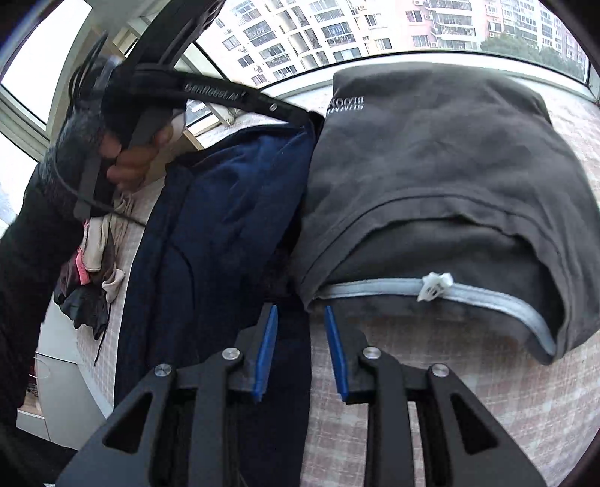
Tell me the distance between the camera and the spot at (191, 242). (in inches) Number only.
12.3

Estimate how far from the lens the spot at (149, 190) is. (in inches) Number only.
19.8

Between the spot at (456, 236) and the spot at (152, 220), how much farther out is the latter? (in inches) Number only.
10.7

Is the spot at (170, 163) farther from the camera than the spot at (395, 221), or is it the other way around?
spot at (170, 163)

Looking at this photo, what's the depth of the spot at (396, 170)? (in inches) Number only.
5.2

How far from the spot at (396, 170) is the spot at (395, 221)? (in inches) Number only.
1.5

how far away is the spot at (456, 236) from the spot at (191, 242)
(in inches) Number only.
12.7

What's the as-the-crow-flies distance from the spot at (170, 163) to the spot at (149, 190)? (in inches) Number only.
5.7

